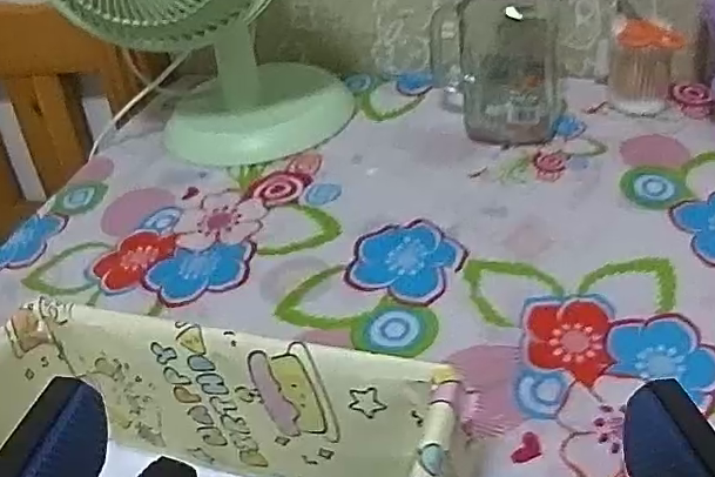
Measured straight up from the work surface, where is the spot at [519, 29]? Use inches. 3.9 inches
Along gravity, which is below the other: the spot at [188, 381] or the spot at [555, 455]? The spot at [555, 455]
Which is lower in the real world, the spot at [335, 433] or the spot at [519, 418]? The spot at [519, 418]
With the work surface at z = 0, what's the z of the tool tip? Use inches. 7.2 inches
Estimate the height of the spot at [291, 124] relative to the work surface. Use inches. 0.7 inches
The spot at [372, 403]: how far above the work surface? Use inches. 3.2 inches
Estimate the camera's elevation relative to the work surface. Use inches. 11.1 inches
